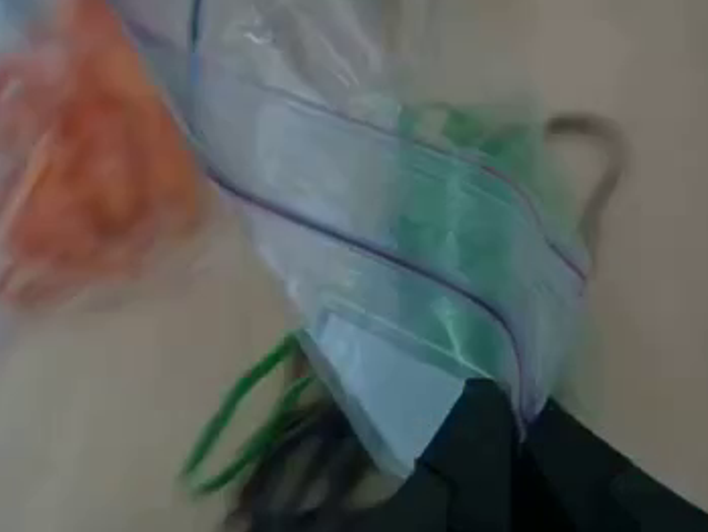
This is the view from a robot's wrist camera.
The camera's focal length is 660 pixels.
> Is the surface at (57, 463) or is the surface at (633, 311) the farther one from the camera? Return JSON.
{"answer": "surface at (57, 463)"}
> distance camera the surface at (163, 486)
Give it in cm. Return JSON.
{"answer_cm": 19.3}
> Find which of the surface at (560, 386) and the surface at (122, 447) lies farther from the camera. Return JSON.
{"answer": "surface at (122, 447)"}
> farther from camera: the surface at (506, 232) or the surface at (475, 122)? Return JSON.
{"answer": "surface at (475, 122)"}
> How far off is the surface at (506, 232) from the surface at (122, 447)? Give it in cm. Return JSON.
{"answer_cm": 13.0}
